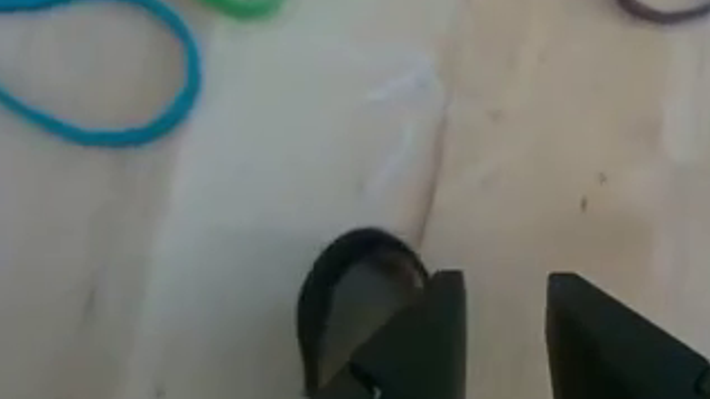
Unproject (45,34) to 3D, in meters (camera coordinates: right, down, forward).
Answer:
(-0.054, -0.029, 0.137)

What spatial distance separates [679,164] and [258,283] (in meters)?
0.084

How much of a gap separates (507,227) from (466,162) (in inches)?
0.56

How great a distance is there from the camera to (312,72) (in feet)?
0.453

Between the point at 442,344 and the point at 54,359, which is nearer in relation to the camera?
the point at 442,344

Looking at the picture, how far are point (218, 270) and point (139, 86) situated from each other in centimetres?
3.6

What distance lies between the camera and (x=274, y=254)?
5.17 inches

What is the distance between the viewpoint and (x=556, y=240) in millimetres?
134

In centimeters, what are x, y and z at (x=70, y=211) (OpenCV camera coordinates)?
(-4.7, 0.2, 13.1)

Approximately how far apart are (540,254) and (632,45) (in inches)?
1.90

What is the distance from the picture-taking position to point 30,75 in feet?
0.444

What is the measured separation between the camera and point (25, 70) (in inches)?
5.33

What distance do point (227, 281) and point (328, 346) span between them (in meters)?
0.021

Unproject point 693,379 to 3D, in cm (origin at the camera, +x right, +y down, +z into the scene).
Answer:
(3.3, 1.8, 6.7)

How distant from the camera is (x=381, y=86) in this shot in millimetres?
138

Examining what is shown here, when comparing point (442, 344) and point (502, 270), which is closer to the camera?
point (442, 344)

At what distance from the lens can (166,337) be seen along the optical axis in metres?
0.128

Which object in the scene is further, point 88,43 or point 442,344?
point 88,43

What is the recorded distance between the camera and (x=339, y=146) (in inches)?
5.34

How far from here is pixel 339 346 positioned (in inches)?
4.94

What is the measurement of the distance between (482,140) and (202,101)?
0.052 meters
